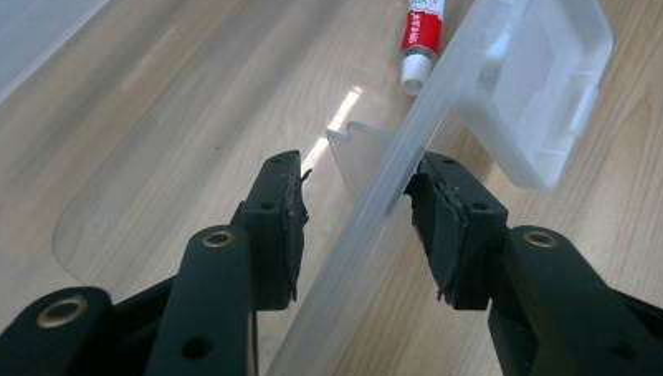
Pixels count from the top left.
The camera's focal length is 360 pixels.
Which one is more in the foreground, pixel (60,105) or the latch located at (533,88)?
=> The latch located at (533,88)
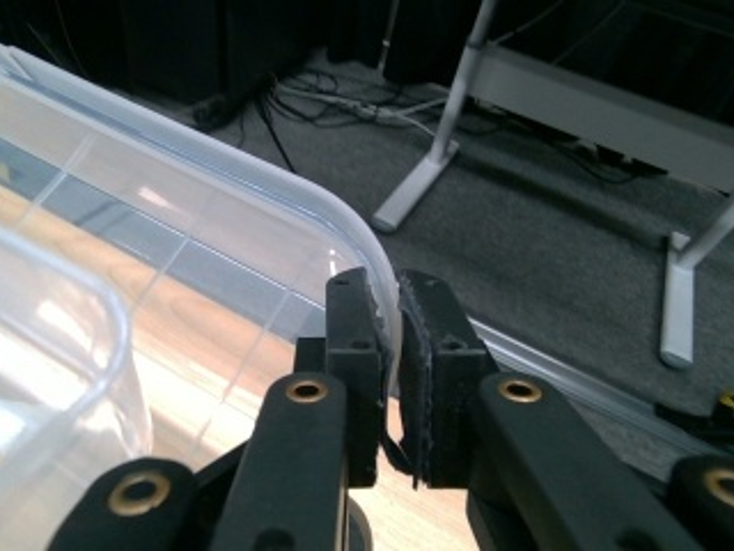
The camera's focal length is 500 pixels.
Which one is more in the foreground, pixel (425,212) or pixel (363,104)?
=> Pixel (425,212)
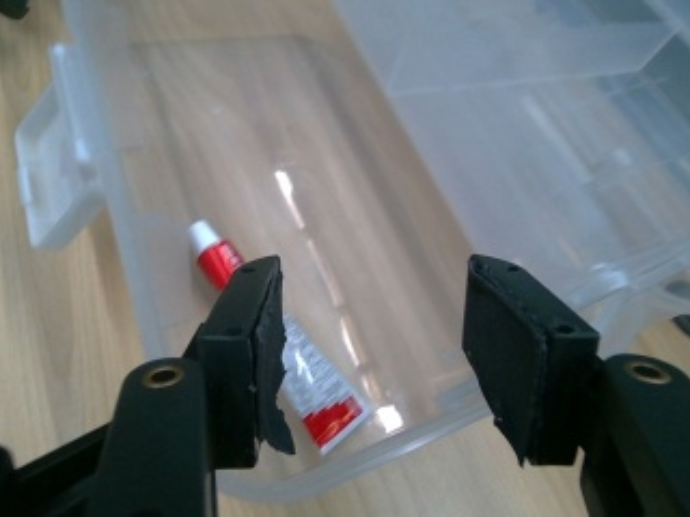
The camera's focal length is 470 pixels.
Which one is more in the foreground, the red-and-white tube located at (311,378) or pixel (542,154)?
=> The red-and-white tube located at (311,378)
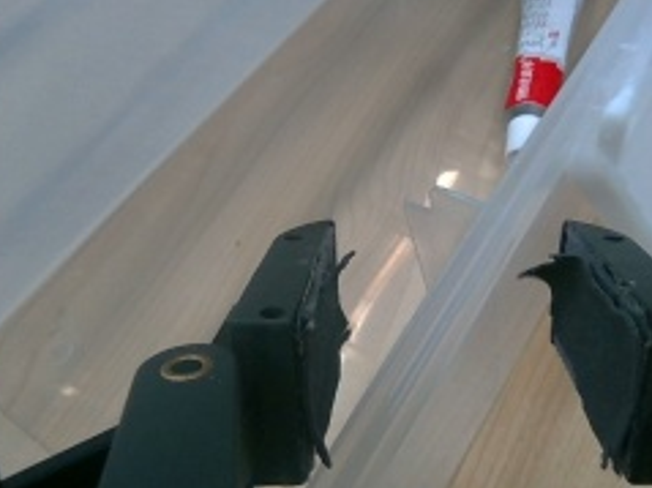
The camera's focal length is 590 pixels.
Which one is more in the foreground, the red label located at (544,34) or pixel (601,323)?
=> Pixel (601,323)
